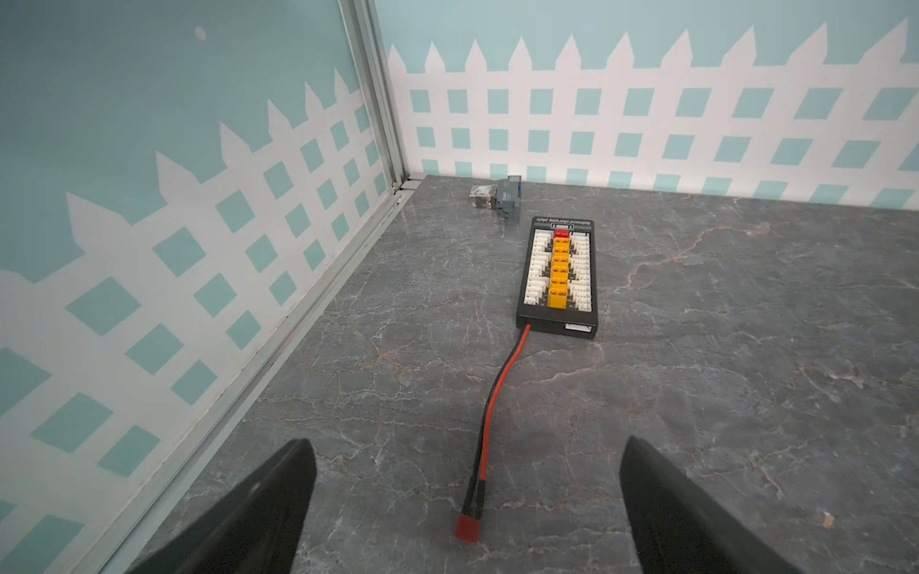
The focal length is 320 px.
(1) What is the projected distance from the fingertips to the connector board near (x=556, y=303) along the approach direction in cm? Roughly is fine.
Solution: 18 centimetres
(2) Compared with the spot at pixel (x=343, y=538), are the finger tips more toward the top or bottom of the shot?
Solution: top
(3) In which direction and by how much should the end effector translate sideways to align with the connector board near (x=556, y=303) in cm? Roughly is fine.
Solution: 8 centimetres right
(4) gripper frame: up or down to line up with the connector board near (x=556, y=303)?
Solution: down
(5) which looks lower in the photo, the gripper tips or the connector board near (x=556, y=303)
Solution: the gripper tips
